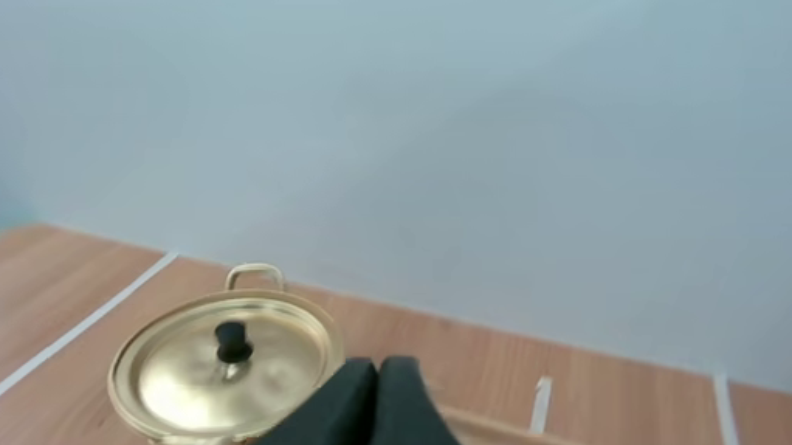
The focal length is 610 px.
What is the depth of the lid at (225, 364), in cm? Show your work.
Real span ≈ 16.6 cm
Endpoints: (135, 425), (314, 306)
Apparent span = √((314 - 135)² + (425 - 306)²) = 215 px
Distance = focal length × real span / apparent span = 610 × 16.6 / 215 = 47.1 cm
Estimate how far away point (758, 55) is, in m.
0.447
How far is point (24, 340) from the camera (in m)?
0.564
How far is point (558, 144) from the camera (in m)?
0.523
